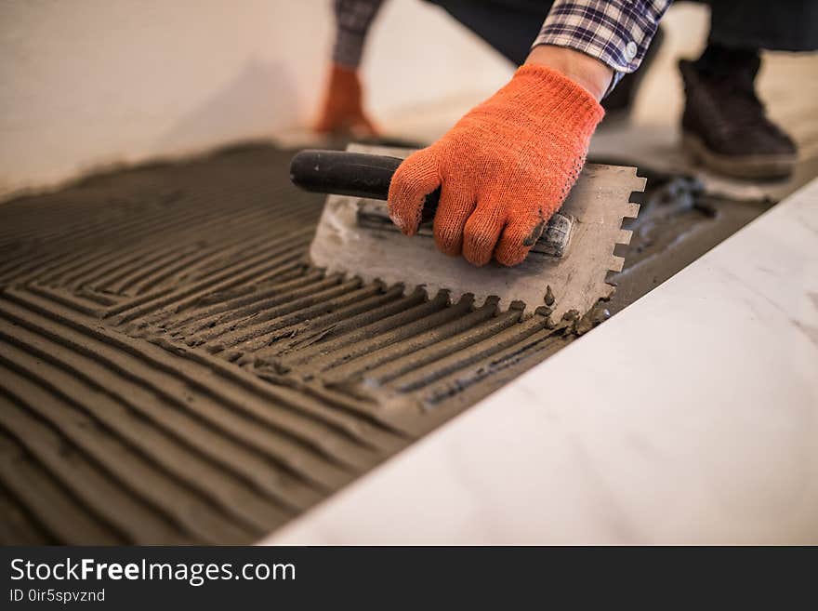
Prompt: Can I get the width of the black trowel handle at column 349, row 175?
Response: approximately 0.030m

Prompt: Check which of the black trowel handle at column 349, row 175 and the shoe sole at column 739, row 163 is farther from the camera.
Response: the shoe sole

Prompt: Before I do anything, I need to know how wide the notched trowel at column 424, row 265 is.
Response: approximately 0.109m

